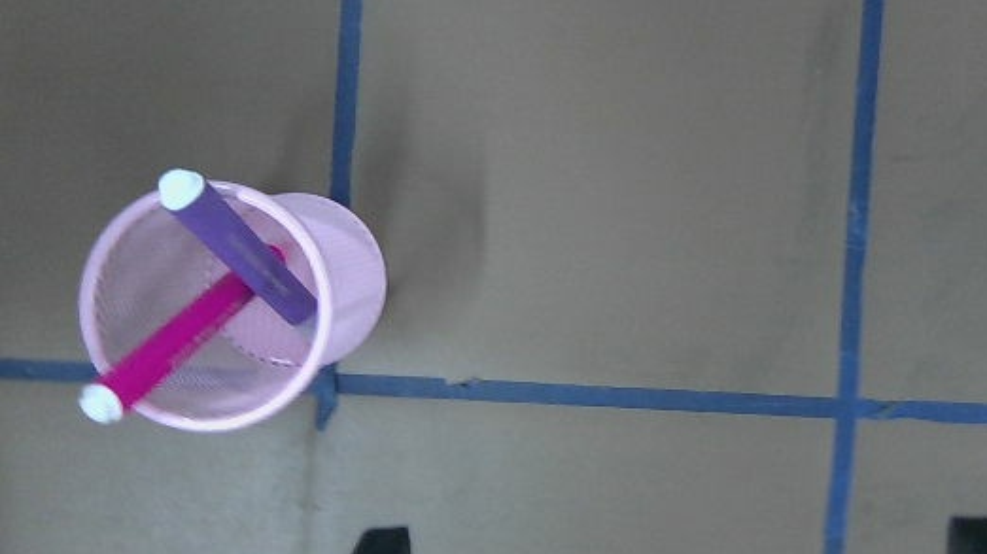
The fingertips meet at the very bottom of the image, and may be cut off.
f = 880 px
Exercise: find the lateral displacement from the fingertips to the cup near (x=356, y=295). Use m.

About 0.116 m to the left.

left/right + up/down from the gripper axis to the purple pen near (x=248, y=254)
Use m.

It's 0.145 m to the left and 0.031 m up.

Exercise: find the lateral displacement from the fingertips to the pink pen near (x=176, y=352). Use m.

About 0.170 m to the left.

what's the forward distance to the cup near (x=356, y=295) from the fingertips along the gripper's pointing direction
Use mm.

196 mm ahead.

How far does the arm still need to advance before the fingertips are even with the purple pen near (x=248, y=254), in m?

Roughly 0.164 m.

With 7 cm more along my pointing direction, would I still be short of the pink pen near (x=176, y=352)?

Yes.

